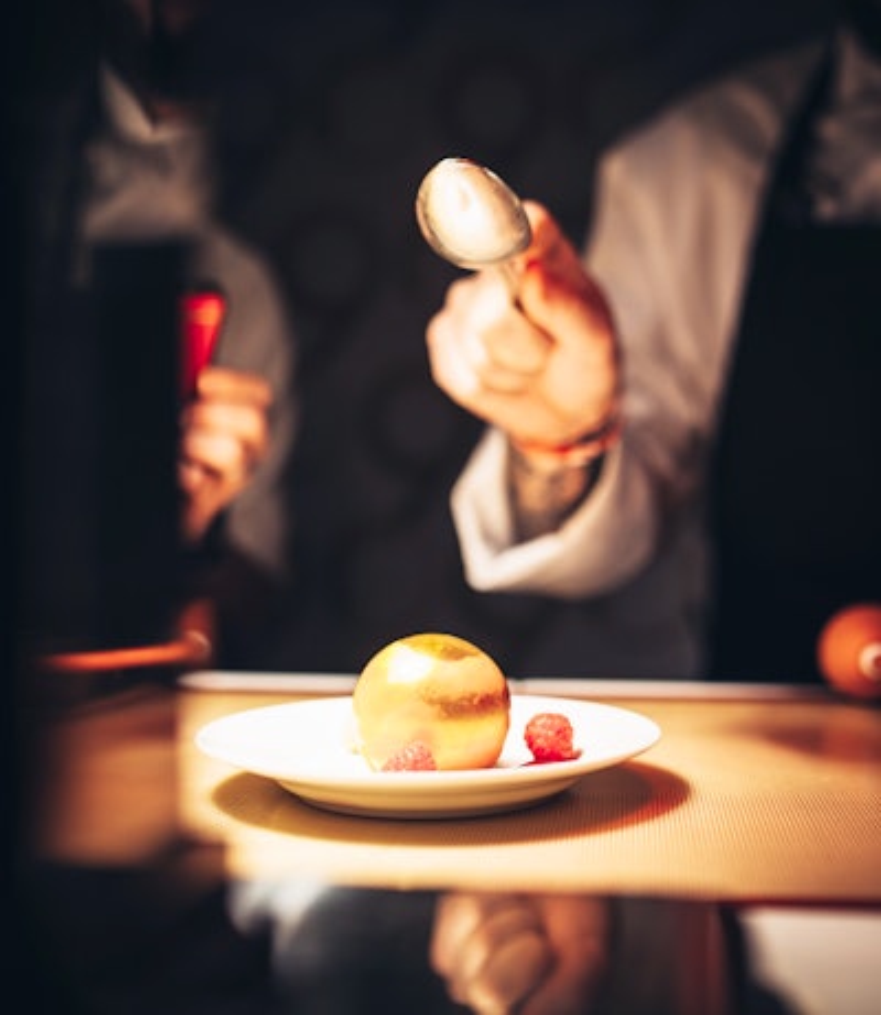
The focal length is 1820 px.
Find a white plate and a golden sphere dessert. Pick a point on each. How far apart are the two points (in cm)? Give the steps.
White plate: pixel (461, 793), depth ≈ 77.6 cm
Golden sphere dessert: pixel (432, 703), depth ≈ 79.5 cm
Difference in the image plane ≈ 3.9 cm
Depth difference = 79.5 - 77.6 = 1.9 cm
Straight-line distance = √(difference in the image plane² + depth difference²) = √(3.9² + 1.9²) = 4.3 cm
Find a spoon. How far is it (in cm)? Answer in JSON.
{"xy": [472, 216], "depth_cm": 84.9}
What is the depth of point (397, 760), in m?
0.789
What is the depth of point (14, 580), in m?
0.609
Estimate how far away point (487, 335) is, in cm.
109.2
